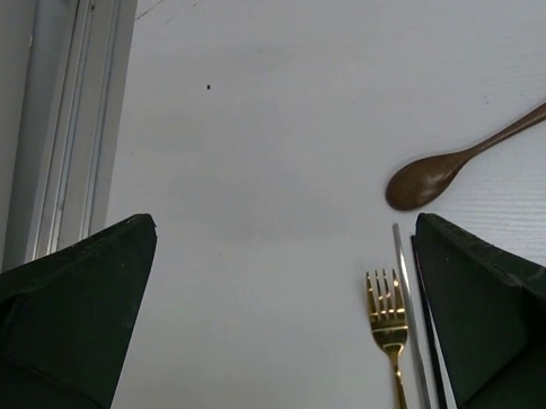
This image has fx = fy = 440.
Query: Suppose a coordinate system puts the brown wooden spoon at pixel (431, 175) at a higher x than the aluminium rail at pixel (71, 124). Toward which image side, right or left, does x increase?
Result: Right
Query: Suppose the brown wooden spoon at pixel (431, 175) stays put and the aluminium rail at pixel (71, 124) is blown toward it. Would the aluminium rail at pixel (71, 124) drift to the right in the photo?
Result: Yes
